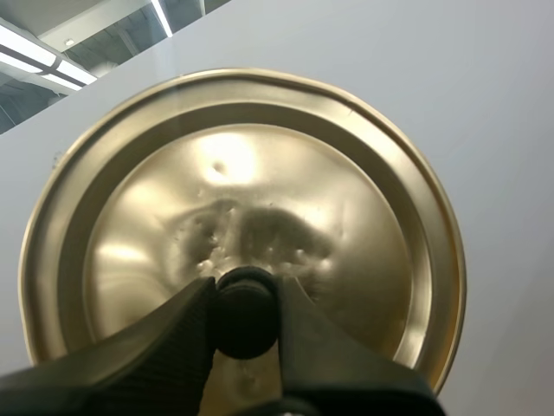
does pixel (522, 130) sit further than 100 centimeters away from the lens no
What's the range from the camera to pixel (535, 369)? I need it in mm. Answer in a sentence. The z-distance from the camera to pixel (535, 369) is 471 millimeters.
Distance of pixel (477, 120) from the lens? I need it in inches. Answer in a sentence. The camera sees pixel (477, 120) at a depth of 15.7 inches.
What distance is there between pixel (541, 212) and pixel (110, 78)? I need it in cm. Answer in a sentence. Pixel (541, 212) and pixel (110, 78) are 55.2 centimeters apart.
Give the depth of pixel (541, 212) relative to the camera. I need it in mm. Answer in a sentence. Along the camera's viewing axis, pixel (541, 212) is 424 millimeters out.
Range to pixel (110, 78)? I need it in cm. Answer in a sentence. Pixel (110, 78) appears at a camera distance of 38.6 centimeters.
